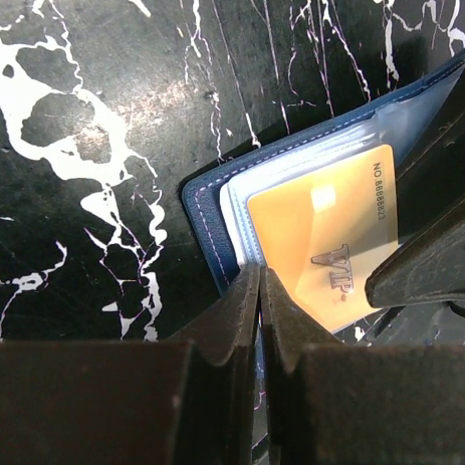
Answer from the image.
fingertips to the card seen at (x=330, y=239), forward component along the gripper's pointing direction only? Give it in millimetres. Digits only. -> 10
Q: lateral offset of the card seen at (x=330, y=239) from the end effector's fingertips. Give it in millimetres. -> 27 right
